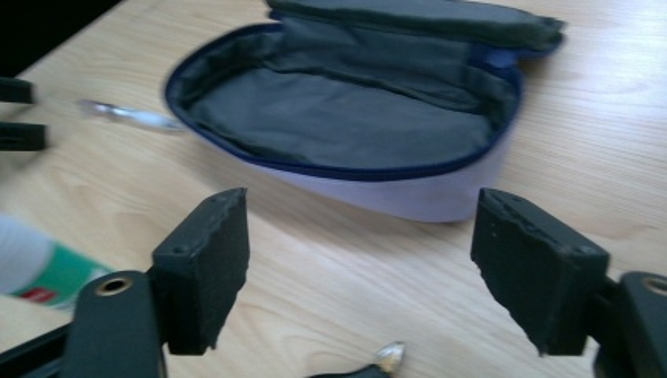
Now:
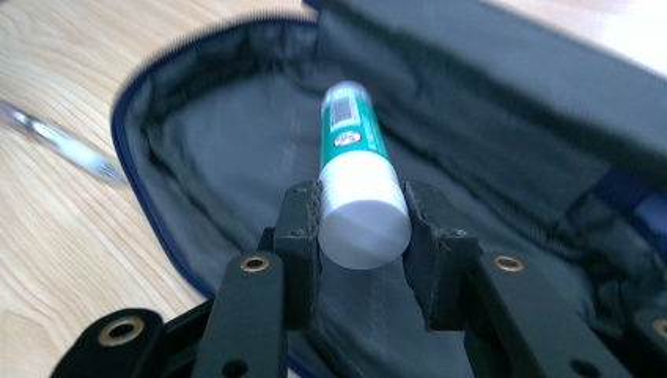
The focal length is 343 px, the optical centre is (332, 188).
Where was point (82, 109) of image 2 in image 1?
[142, 97]
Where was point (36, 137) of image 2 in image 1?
[114, 117]
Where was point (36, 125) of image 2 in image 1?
[114, 109]
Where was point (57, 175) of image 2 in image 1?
[133, 137]
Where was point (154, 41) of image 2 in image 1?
[187, 49]
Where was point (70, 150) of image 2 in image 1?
[142, 118]
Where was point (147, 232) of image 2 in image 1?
[205, 154]
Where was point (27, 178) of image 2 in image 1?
[112, 143]
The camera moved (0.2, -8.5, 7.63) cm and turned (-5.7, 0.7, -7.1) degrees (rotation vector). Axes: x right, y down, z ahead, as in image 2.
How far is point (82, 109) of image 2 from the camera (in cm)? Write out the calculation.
Same point in image 1: (142, 97)
Lens distortion: small
With the camera's turn undone = (142, 97) rotated by (5.7, -0.7, 7.1) degrees = (145, 34)
Disparity in y = 34 − 109 = -75 px
Pixels from centre = 34 − 188 = -154 px
Depth = (focal length × move down − pixels from centre × move ahead) ÷ disparity = (343 × (-8.5) − (-154) × 7.63) ÷ (-75) = (-2915.5 − (-1175.02)) ÷ (-75) = -1740.48 ÷ (-75) = 23.2 cm
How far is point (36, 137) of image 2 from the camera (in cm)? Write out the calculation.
Same point in image 1: (114, 117)
Lens distortion: small
With the camera's turn undone = (114, 117) rotated by (5.7, -0.7, 7.1) degrees = (114, 52)
Disparity in y = 52 − 137 = -85 px
Pixels from centre = 52 − 188 = -136 px
Depth = (focal length × move down − pixels from centre × move ahead) ÷ disparity = (343 × (-8.5) − (-136) × 7.63) ÷ (-85) = (-2915.5 − (-1037.68)) ÷ (-85) = -1877.82 ÷ (-85) = 22.1 cm
